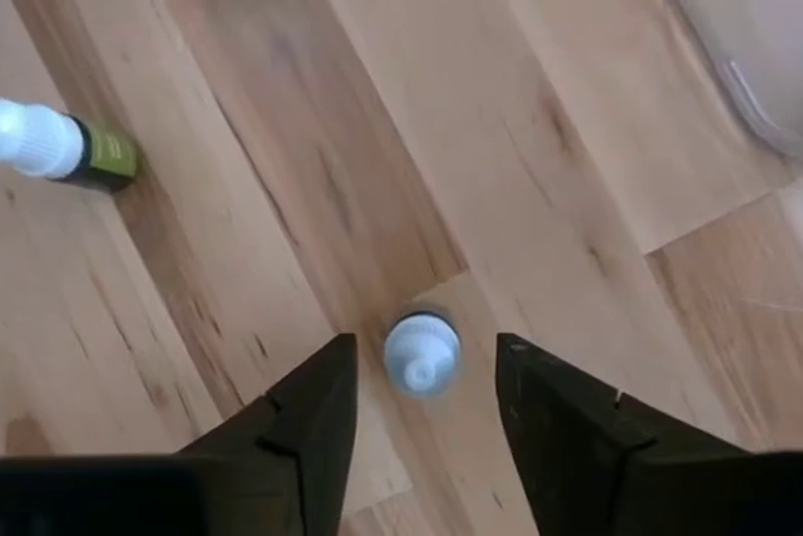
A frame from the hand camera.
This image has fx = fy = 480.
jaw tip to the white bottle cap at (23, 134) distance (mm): 105
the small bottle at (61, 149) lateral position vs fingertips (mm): left: 90
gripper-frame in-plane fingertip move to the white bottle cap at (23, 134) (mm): left: 93, then up: 46
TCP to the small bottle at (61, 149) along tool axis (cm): 2.5
